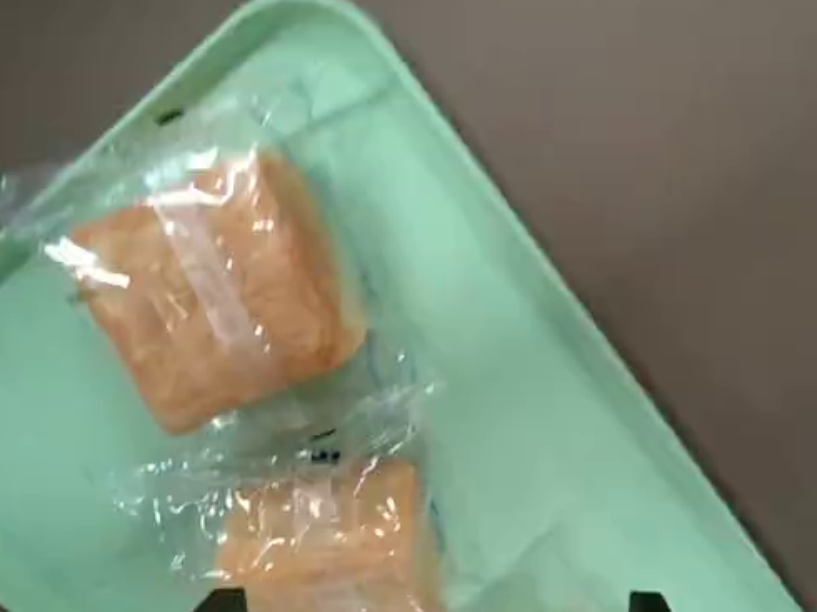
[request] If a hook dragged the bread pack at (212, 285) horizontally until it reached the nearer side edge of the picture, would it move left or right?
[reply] left
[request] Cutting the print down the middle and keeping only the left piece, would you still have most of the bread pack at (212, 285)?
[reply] yes
